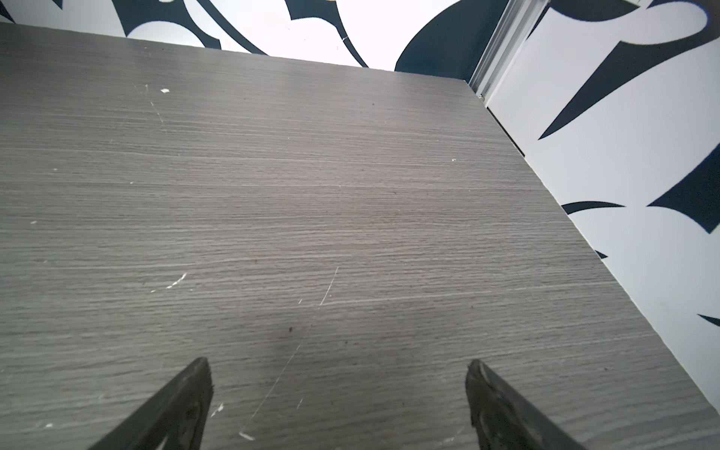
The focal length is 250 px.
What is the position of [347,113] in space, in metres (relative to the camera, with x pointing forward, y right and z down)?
(0.301, -0.005, -0.125)

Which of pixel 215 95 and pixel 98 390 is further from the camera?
pixel 215 95

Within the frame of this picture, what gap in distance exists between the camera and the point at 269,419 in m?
0.122

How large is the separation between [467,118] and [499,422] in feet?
1.179

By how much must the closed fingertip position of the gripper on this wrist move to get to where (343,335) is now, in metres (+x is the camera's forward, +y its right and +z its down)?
(0.055, -0.005, 0.010)

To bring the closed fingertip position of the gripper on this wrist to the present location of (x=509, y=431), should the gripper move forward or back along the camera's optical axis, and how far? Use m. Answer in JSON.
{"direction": "back", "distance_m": 0.025}

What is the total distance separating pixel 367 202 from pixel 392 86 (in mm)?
239

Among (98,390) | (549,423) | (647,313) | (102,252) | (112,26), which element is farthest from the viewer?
(112,26)

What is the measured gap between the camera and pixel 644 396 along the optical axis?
159mm

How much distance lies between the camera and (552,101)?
327 millimetres

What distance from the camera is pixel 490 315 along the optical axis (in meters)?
0.175

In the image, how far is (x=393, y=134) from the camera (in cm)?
29.0

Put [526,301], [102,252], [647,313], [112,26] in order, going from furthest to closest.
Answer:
[112,26], [647,313], [526,301], [102,252]

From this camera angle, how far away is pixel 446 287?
18.2cm

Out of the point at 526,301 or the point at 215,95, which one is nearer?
the point at 526,301

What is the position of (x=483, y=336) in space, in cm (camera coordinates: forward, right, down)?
(16.4, 8.6, 6.7)

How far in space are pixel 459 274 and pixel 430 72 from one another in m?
0.368

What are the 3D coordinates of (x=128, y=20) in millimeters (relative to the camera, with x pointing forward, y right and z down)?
(329, -291, -251)

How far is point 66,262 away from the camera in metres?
0.150

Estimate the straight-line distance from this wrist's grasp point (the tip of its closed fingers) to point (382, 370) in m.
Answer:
0.056

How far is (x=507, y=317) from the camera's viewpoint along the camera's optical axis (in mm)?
177

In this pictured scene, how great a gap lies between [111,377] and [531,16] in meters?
0.549

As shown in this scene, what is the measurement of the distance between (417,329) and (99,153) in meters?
0.273

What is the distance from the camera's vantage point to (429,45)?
1.304 ft

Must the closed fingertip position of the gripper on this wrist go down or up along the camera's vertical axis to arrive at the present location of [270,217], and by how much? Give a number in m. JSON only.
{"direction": "up", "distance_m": 0.057}

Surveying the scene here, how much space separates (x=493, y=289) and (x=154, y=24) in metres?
0.494

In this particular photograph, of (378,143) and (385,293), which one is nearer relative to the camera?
(385,293)
